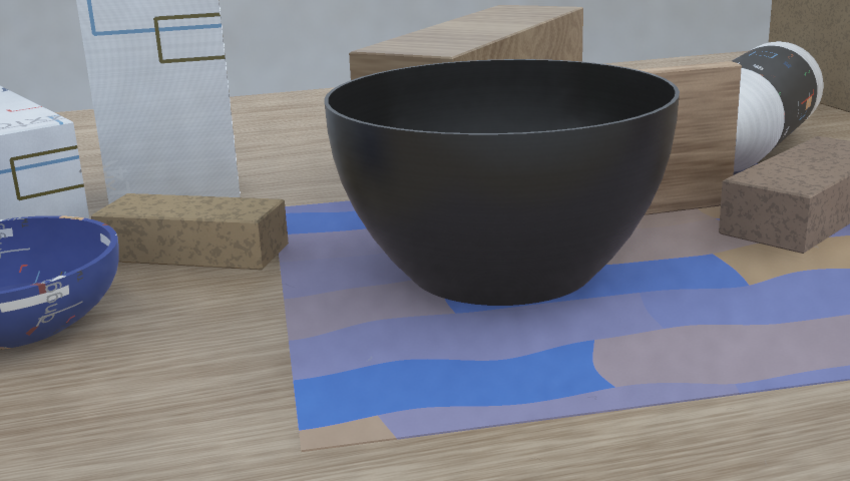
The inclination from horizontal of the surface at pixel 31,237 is 78 degrees.
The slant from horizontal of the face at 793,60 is 35 degrees.
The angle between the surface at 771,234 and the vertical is 0 degrees.
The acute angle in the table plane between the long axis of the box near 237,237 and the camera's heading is 76 degrees.
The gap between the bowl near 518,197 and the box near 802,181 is 42 mm.
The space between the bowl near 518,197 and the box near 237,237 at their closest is 40 mm.
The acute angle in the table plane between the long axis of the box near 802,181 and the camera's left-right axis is 46 degrees.
